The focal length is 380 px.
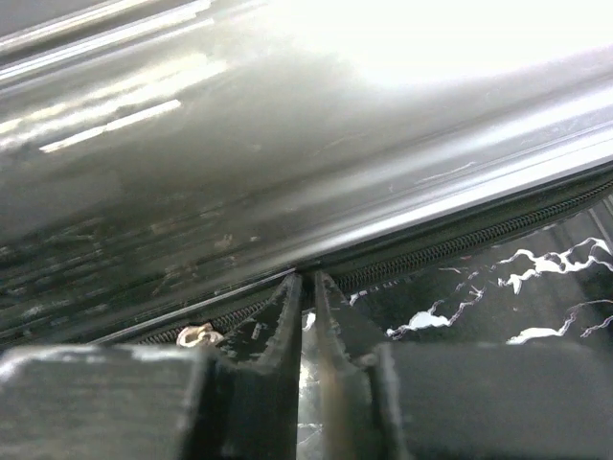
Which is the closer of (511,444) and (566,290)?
(511,444)

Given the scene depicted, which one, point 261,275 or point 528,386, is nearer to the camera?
point 528,386

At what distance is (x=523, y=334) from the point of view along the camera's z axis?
0.26 metres

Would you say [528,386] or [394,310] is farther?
[394,310]

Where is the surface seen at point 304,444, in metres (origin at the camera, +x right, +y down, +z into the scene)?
(-0.004, 0.141, 0.250)

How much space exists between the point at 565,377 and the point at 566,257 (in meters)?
0.29

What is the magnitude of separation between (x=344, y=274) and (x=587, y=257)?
0.22 m

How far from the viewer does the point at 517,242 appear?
0.898 feet

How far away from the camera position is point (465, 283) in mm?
270

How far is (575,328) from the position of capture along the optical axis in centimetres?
25.6

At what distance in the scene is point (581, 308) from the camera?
10.20 inches

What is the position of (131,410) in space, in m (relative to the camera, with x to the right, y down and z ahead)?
(-0.016, 0.016, 0.033)

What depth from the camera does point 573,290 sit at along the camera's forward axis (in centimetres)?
26.3

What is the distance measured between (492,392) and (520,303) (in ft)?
0.89

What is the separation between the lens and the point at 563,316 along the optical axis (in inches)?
10.18

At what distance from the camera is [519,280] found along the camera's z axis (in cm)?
26.8
